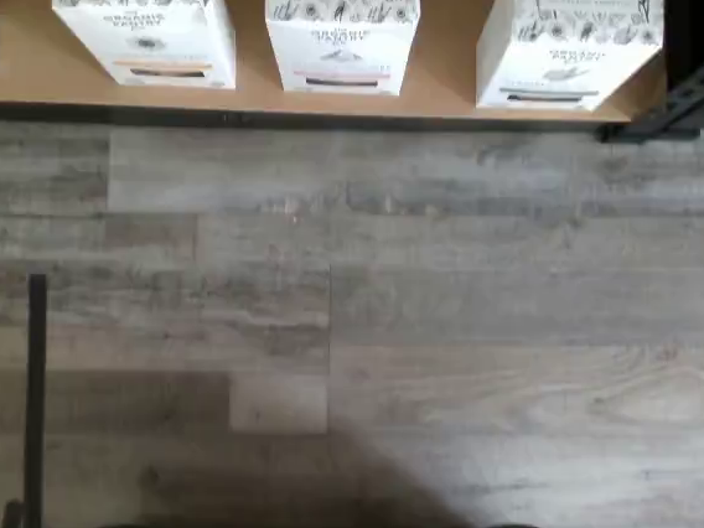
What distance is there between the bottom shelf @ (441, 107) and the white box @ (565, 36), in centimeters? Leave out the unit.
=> 20.0
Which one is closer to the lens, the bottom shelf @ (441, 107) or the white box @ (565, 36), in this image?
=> white box
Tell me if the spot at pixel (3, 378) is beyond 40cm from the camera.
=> yes
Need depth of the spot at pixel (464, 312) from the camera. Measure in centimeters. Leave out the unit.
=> 82.6
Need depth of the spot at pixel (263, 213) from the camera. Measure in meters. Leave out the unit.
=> 0.834
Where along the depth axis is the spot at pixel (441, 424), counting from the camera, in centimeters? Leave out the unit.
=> 81.0
